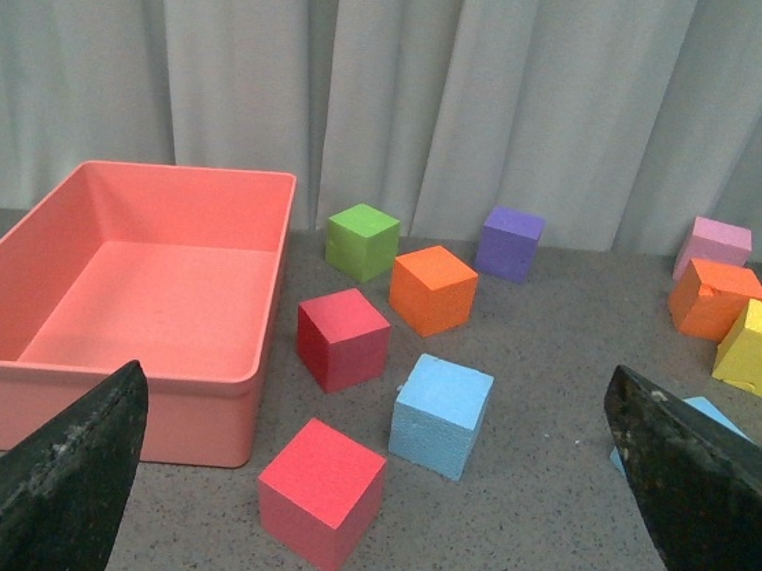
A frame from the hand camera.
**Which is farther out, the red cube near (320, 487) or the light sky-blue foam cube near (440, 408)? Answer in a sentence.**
Comparing how far the red cube near (320, 487) and the light sky-blue foam cube near (440, 408) are from the camera, the farther is the light sky-blue foam cube.

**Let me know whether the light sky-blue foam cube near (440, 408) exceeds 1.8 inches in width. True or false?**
true

